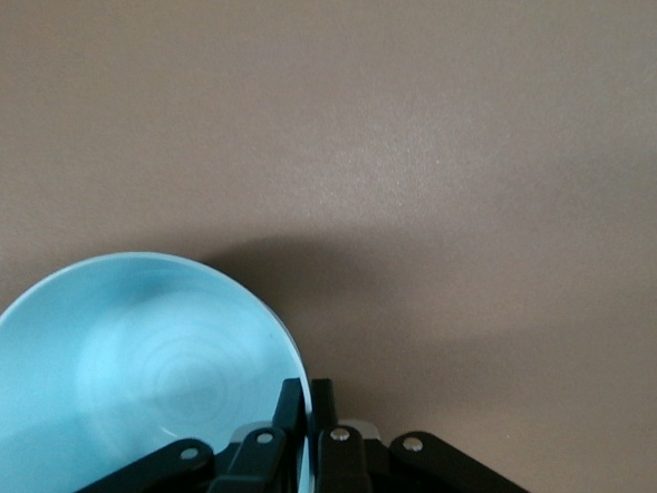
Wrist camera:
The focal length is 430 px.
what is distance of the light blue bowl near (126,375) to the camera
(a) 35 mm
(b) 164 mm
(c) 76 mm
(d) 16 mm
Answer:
(b)
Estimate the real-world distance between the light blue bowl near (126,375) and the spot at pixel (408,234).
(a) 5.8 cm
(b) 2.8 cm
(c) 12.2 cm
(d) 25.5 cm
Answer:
(c)
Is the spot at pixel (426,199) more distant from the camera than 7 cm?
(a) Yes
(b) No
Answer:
(a)
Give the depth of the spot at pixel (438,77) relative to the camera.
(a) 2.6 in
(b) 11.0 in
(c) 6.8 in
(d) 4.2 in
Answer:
(c)
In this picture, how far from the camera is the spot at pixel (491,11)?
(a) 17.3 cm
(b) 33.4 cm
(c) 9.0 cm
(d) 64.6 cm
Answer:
(a)
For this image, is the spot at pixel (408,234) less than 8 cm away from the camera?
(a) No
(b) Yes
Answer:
(a)
